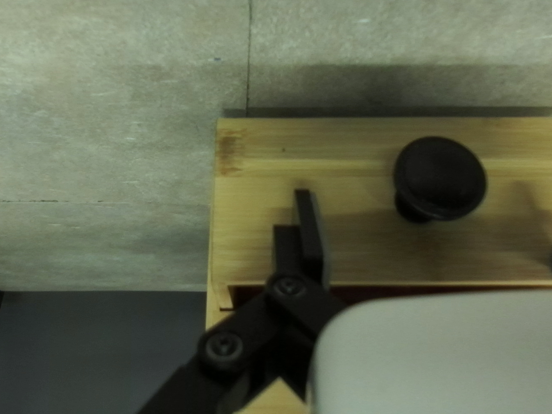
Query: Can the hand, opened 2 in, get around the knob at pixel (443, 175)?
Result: Yes.
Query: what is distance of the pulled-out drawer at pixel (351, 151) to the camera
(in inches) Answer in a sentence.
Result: The camera sees the pulled-out drawer at pixel (351, 151) at a depth of 6.9 in.
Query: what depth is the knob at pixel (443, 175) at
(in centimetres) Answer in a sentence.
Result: The z-distance from the camera to the knob at pixel (443, 175) is 15.9 cm.
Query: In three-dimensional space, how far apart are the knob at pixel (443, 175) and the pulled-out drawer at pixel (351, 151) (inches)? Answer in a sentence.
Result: distance from the knob at pixel (443, 175) to the pulled-out drawer at pixel (351, 151) is roughly 1.4 in
